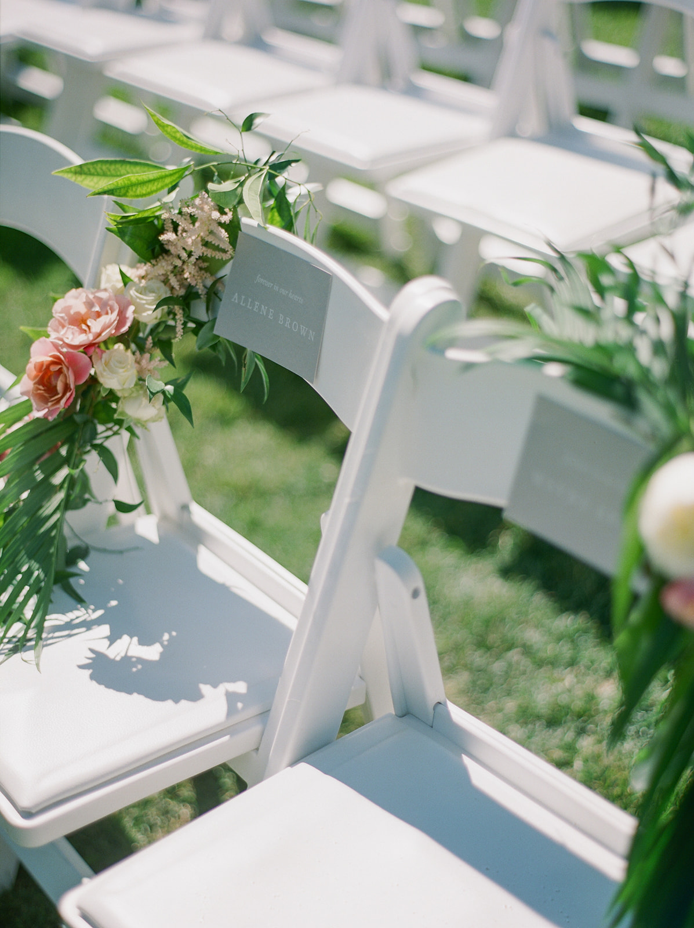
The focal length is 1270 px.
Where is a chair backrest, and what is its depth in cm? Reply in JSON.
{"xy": [453, 460], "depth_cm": 120.7}
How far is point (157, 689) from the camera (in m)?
1.385
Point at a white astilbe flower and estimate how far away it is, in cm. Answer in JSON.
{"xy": [191, 245], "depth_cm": 138.9}
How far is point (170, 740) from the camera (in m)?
1.323
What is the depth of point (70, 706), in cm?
134.5
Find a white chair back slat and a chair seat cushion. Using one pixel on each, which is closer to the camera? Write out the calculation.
White chair back slat: pixel (340, 325), depth ≈ 130.9 cm
Chair seat cushion: pixel (541, 191), depth ≈ 230.2 cm
Comparison: 130.9 < 230.2
Closer to the camera: white chair back slat
